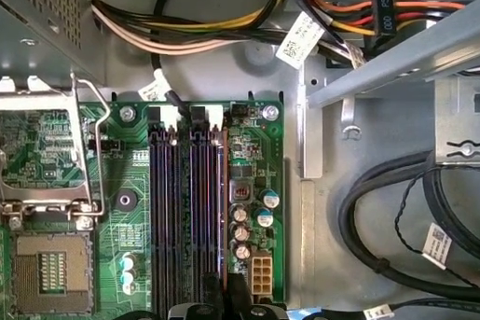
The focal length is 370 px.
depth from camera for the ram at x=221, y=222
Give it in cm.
roughly 17.7 cm
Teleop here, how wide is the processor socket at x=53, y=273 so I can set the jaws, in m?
roughly 0.040 m
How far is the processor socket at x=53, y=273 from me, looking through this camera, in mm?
roughly 186 mm
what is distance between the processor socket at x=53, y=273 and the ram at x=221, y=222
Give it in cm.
roughly 8.9 cm
